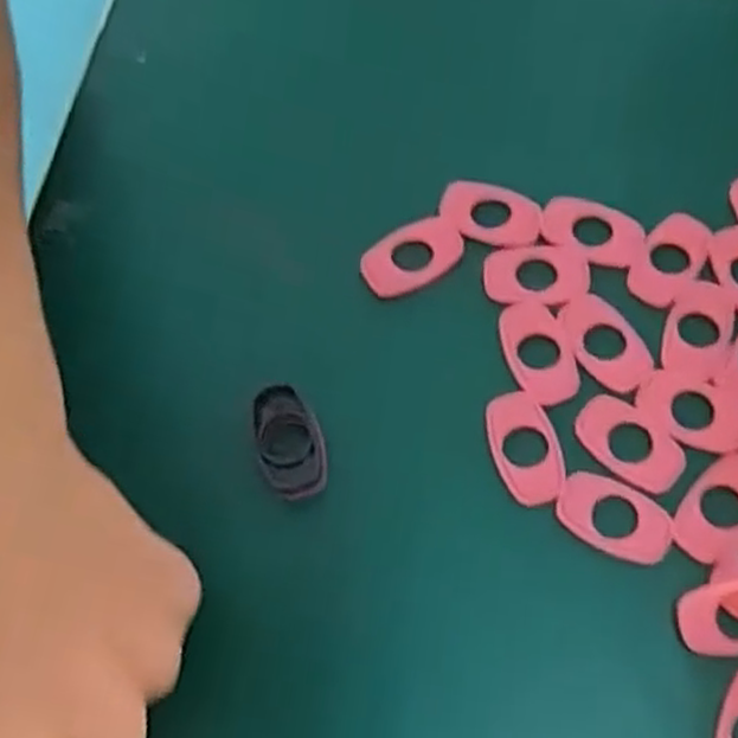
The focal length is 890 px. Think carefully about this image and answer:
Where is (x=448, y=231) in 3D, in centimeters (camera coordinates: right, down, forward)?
(2.6, -4.4, 28.2)

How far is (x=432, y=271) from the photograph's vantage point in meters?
0.280

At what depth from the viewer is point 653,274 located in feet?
0.880

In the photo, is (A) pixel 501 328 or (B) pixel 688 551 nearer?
(B) pixel 688 551

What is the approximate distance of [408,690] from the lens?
0.903 ft

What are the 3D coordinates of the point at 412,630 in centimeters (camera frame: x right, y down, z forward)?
(1.5, 8.2, 27.6)

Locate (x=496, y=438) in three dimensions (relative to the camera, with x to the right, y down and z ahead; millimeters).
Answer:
(38, 20, 255)

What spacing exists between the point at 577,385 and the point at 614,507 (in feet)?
0.126

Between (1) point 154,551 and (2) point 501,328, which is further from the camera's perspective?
(2) point 501,328

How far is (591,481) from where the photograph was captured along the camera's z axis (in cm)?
24.6

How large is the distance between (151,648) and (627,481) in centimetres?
13.1

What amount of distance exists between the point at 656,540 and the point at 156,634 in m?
0.131

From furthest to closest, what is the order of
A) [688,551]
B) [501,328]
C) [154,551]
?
1. [501,328]
2. [688,551]
3. [154,551]

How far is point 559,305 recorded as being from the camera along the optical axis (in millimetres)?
267

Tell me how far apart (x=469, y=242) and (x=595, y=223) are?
0.041 m

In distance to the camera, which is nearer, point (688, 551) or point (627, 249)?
point (688, 551)

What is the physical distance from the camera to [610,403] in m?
0.254

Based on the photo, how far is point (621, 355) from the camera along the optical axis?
0.845 ft

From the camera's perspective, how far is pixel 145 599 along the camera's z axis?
206 mm

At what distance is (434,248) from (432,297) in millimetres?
17

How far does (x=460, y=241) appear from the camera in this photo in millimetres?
282

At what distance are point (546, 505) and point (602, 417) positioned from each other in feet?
0.102

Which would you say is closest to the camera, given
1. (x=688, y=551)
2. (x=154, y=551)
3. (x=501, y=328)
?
(x=154, y=551)
